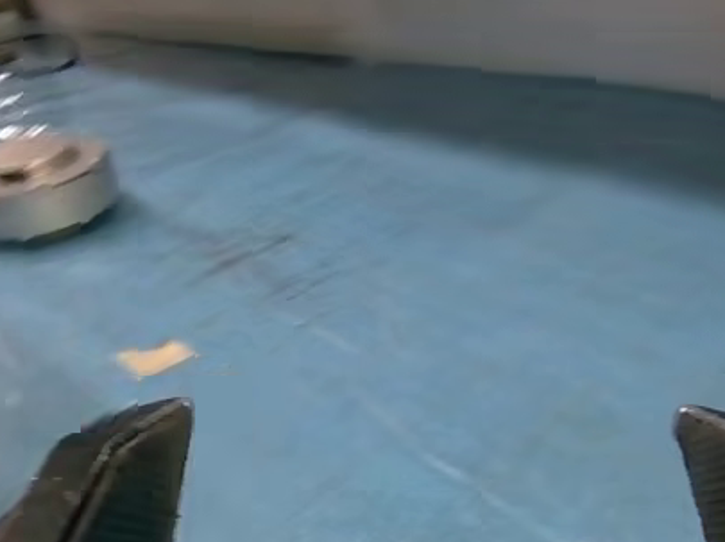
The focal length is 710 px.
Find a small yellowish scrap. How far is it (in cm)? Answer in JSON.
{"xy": [158, 356], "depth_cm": 31.3}
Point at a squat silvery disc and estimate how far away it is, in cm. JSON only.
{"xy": [38, 188], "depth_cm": 41.7}
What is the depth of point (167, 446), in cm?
9.3
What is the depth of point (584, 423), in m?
0.255
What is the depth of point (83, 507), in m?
0.070
